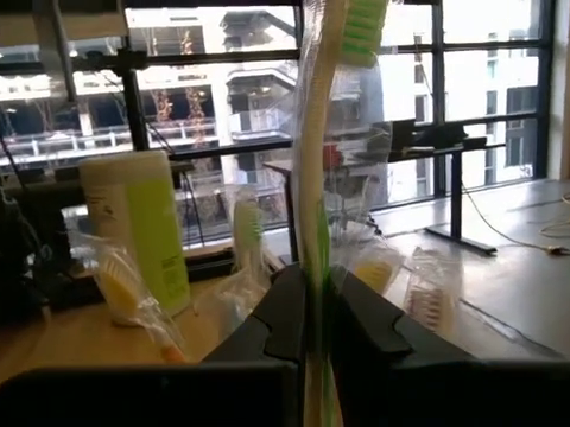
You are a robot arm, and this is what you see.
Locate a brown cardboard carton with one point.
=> This photo doesn't show any brown cardboard carton.
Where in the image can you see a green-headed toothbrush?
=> (312, 178)
